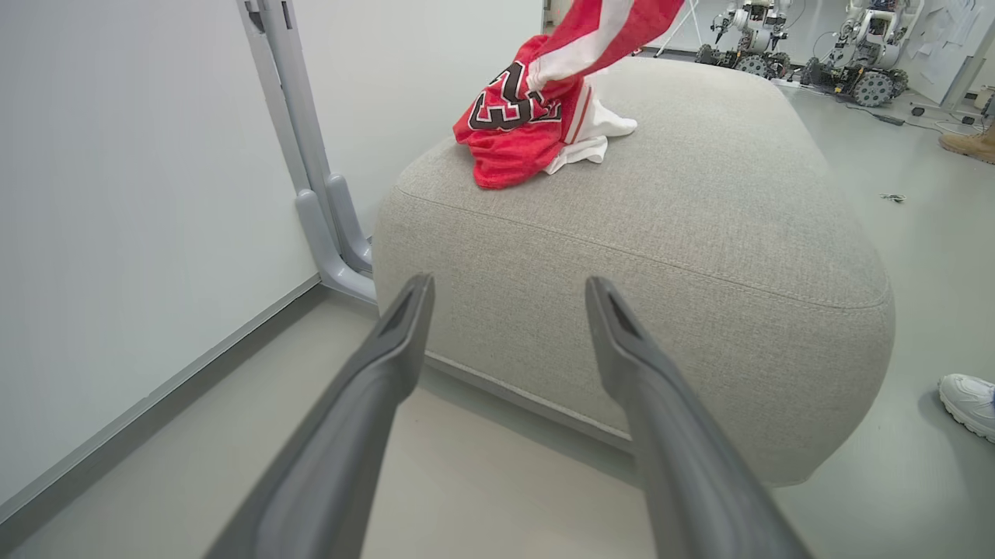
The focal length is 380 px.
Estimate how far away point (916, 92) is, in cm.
223.5
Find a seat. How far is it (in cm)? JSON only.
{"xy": [684, 224], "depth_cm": 35.2}
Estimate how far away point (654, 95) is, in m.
0.665
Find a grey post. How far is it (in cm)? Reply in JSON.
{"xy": [310, 170], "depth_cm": 63.5}
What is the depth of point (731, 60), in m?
2.651
